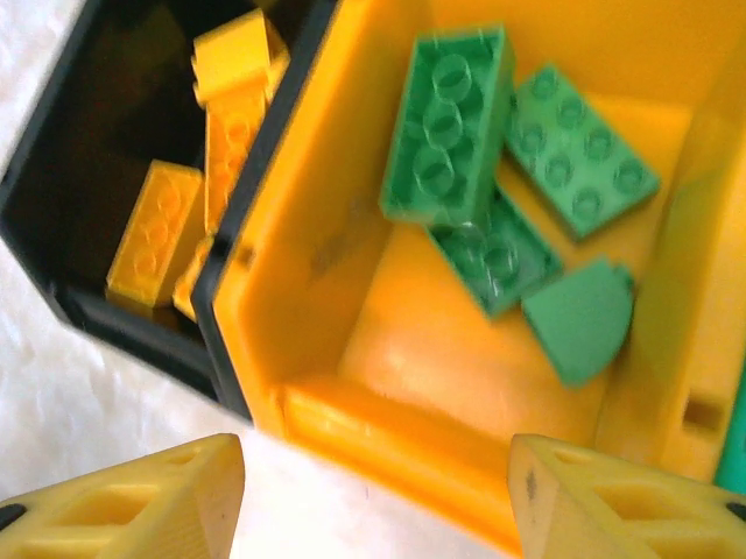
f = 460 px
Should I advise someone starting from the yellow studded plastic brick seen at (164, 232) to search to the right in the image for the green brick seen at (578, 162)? yes
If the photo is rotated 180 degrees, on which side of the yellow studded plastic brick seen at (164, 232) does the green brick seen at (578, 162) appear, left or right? left
